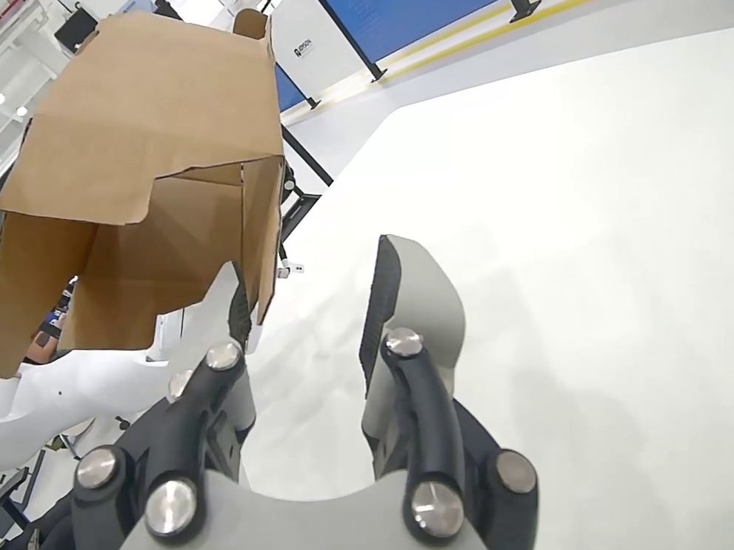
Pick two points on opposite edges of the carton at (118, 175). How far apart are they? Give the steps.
Actual size ≈ 15.0 cm
Edge pixels: (115, 16), (122, 349)
Apparent size = √((122 − 115)² + (349 − 16)²) = 333 px
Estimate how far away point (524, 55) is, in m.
1.673
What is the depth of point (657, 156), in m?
0.264
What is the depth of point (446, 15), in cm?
219.2
